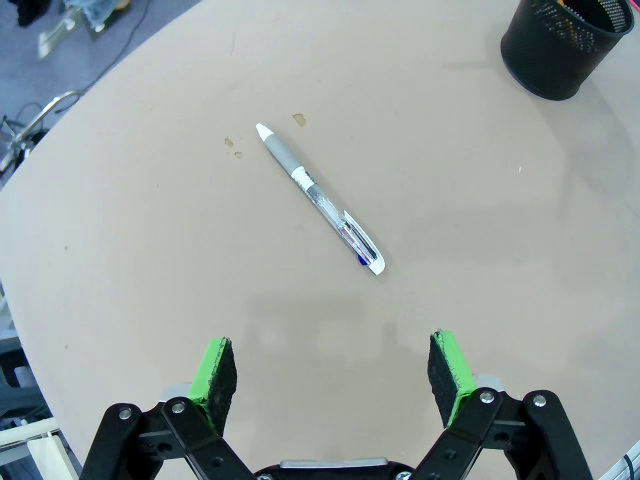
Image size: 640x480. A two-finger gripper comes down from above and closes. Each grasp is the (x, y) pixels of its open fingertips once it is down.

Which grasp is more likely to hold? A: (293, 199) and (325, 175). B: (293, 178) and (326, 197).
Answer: A

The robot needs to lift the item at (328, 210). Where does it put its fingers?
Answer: [[297, 208], [332, 179]]

